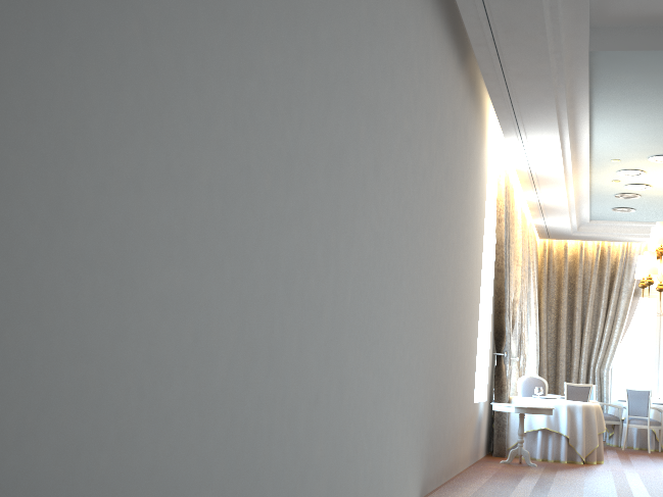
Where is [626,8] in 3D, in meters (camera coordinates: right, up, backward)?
(2.73, 2.22, -8.28)

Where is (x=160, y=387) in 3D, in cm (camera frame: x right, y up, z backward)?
(-57, -46, -305)

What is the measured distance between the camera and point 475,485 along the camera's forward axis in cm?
909

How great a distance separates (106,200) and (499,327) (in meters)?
10.8

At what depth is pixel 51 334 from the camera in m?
2.44

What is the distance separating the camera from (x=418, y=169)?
23.4 feet

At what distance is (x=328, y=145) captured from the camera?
478cm

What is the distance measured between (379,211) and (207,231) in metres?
2.69

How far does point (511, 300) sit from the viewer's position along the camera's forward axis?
13.2m

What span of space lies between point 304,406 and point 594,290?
48.8 feet

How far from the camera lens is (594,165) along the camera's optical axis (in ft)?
43.6

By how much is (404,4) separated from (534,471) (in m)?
6.57

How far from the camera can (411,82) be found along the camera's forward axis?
674 cm

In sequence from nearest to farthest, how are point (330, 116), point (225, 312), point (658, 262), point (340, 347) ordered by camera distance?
point (225, 312) → point (330, 116) → point (340, 347) → point (658, 262)

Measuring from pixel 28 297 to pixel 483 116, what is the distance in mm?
9117

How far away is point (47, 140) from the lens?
2386 mm

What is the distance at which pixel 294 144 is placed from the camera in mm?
4258

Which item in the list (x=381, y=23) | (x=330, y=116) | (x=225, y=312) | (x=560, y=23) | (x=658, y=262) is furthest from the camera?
(x=658, y=262)

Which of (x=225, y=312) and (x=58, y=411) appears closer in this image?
(x=58, y=411)

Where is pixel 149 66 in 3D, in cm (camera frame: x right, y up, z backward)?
(-57, 57, -289)

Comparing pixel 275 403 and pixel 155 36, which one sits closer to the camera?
pixel 155 36

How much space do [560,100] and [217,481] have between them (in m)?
7.28

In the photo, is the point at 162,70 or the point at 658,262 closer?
the point at 162,70
